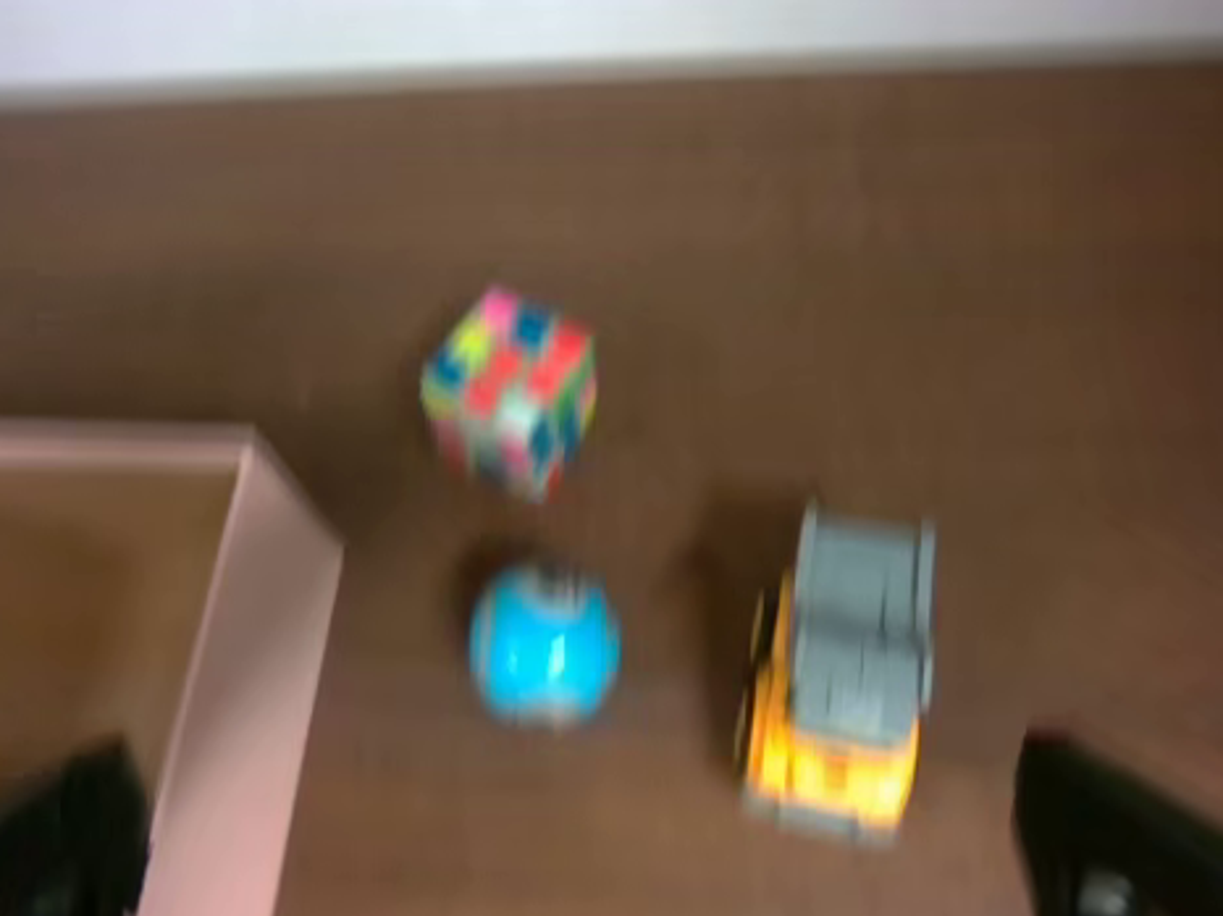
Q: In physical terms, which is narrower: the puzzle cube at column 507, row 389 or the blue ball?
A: blue ball
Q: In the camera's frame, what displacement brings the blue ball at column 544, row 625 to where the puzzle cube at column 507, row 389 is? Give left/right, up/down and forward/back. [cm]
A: left: 1.6, then up: 9.0, then forward: 4.5
